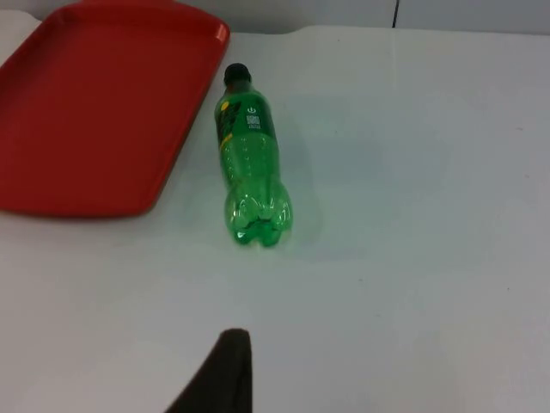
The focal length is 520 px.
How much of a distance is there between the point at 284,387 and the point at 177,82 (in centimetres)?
40.6

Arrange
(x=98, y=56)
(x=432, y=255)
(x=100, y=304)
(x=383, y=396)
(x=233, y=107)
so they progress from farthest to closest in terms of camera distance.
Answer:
1. (x=98, y=56)
2. (x=233, y=107)
3. (x=432, y=255)
4. (x=100, y=304)
5. (x=383, y=396)

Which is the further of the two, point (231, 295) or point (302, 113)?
point (302, 113)

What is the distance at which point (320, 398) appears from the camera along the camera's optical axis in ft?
1.292

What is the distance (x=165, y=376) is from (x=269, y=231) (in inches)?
5.95

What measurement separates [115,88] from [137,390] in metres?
0.387

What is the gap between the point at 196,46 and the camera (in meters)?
0.698

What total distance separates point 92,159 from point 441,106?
398 millimetres

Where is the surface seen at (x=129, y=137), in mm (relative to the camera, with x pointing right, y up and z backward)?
(-160, 93, -582)

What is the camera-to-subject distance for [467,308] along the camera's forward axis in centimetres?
44.3

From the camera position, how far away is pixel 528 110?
609 millimetres

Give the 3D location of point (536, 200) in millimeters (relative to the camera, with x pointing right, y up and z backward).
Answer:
(258, 20, -520)

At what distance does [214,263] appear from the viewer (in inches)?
18.70

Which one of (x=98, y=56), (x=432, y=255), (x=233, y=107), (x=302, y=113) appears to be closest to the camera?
(x=432, y=255)

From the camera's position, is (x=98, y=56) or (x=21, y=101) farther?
(x=98, y=56)

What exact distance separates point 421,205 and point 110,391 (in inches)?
12.89

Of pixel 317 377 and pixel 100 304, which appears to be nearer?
pixel 317 377

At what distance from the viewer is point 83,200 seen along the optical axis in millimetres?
521

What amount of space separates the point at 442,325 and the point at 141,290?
0.256 m

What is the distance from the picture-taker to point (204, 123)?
601 mm

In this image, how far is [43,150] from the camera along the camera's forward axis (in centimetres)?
56.9

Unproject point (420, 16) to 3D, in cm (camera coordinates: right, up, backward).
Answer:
(19.6, 27.4, -70.8)

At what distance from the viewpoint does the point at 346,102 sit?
62.3 cm
